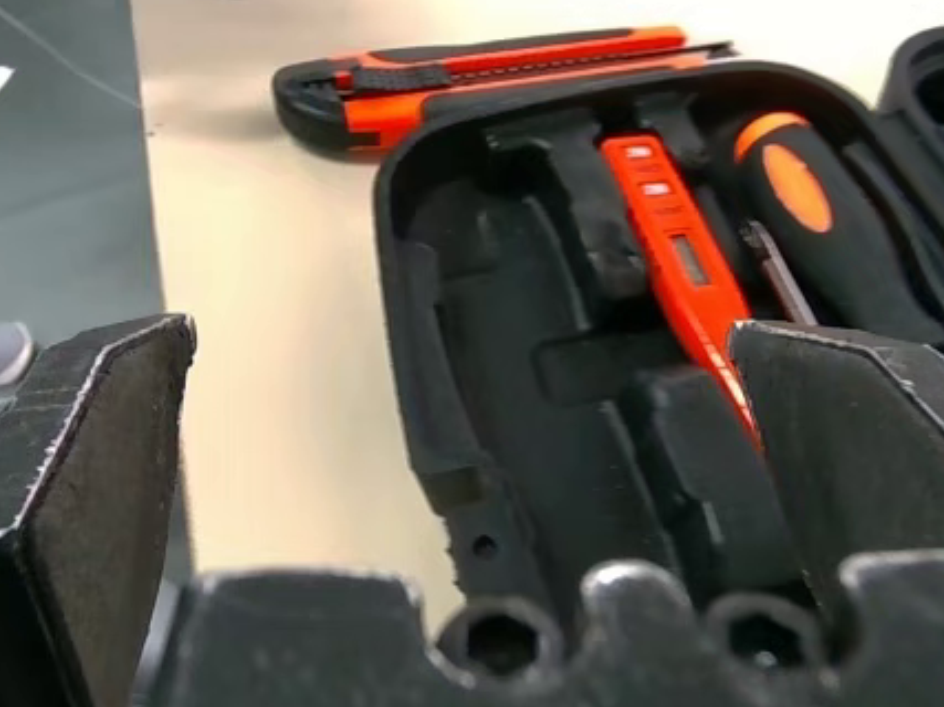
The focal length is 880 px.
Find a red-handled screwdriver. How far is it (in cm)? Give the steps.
Position in the image: (679, 268)
Opposite edges: (657, 297), (727, 262)
Size in pixels = sqrt((727 - 657)^2 + (297 - 262)^2) = 78 px
Actual size ≈ 2.1 cm
Depth = focal length * actual size / size in pixels = 880 * 2.1 / 78 = 23.7 cm
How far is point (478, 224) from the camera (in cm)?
24.9
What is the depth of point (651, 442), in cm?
19.7
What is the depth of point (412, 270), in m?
0.222
